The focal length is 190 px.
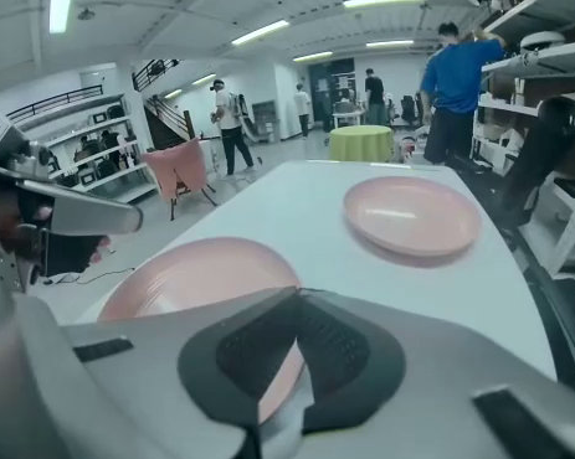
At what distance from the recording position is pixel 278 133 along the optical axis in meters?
5.262

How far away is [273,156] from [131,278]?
4.060 metres

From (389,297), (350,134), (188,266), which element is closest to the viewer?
(389,297)

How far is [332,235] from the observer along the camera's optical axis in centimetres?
32.5

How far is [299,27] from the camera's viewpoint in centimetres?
269.5

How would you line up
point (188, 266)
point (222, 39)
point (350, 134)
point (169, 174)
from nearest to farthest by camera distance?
point (188, 266) < point (350, 134) < point (169, 174) < point (222, 39)

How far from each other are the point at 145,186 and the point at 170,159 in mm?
2175

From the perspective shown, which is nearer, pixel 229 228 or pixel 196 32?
pixel 229 228

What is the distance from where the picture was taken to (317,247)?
1.002 feet

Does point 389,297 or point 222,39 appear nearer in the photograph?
point 389,297

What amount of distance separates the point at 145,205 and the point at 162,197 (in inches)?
12.00

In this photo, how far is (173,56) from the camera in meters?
2.644

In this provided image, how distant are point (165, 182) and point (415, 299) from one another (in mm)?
2347

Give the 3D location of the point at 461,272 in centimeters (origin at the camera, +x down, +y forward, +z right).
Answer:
(7.0, 20.4, 23.8)

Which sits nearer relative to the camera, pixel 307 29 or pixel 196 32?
pixel 196 32

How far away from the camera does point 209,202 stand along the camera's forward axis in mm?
2440

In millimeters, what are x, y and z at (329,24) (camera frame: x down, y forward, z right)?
(-4499, 2562, 917)

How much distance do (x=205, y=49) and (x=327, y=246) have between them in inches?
217.66

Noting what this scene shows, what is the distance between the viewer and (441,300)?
186mm

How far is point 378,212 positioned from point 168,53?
5063 millimetres

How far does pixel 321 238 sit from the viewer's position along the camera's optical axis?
0.322 metres

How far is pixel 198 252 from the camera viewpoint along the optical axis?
284 mm

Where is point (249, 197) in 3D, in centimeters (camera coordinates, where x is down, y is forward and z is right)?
(-8.5, 50.0, -10.6)
